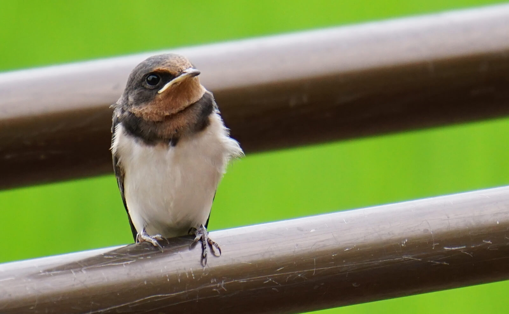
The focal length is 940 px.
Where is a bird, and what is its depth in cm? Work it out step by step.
Location: (170, 151)
Opposite edges: (162, 55), (203, 265)
Size in the image = sqrt((203 - 162)^2 + (265 - 55)^2) = 214 px
Physical size ≈ 10.5 cm
Depth = focal length * physical size / size in the image = 940 * 10.5 / 214 = 46.1 cm
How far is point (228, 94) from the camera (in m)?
0.439
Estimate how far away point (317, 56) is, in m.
0.445
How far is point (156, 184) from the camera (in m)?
0.468
